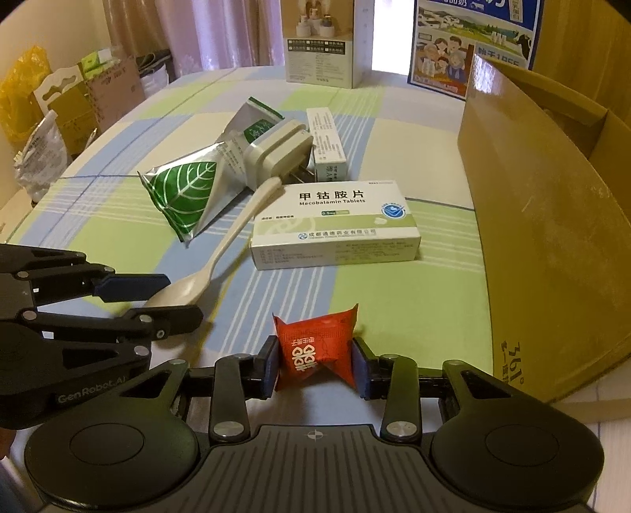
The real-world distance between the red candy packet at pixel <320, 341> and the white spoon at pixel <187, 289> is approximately 9.9 cm.
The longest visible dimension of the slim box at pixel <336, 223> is 11.8 cm.
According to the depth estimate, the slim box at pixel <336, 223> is 20.7 cm from the camera.
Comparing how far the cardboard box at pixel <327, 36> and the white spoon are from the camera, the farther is the cardboard box.
